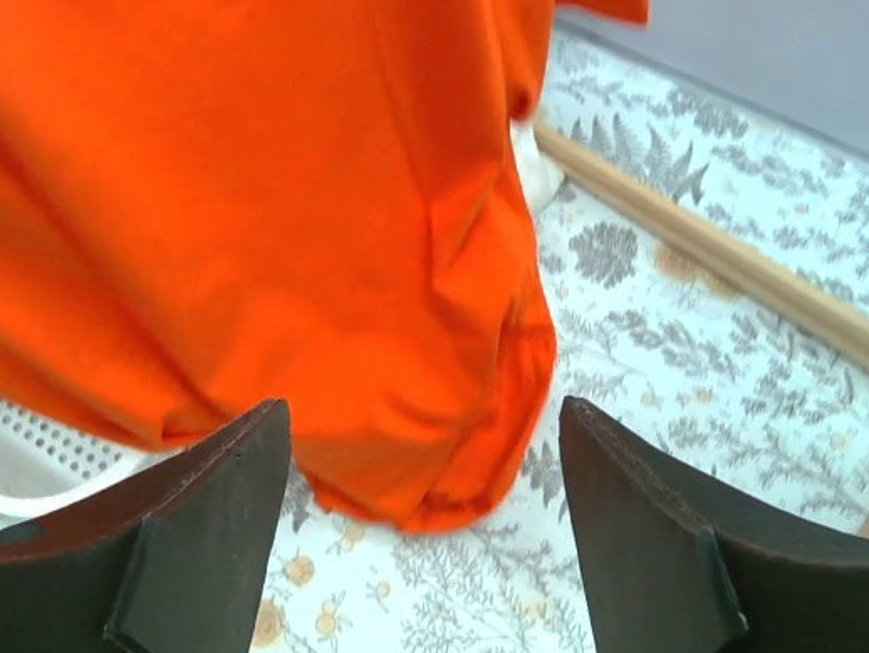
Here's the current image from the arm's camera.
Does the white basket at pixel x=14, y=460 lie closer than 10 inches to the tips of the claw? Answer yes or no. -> No.
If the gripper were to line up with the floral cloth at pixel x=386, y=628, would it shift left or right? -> Going by the photo, left.
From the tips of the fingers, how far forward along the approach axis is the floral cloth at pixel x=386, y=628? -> Approximately 1.7 inches.
